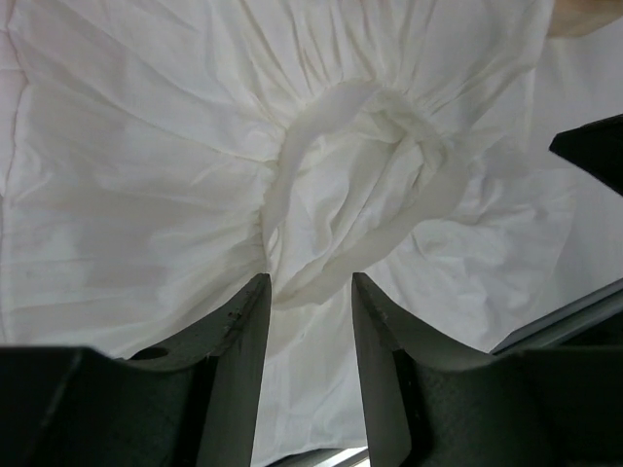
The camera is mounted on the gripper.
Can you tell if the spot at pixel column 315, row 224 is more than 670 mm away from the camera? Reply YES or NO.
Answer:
NO
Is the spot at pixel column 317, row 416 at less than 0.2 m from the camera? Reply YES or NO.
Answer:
NO
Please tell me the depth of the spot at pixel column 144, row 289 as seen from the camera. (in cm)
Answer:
27.6 cm
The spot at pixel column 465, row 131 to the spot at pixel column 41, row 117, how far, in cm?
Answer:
36.0 cm
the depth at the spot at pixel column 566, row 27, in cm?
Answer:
42.7 cm
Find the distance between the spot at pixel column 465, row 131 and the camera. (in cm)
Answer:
38.3 cm
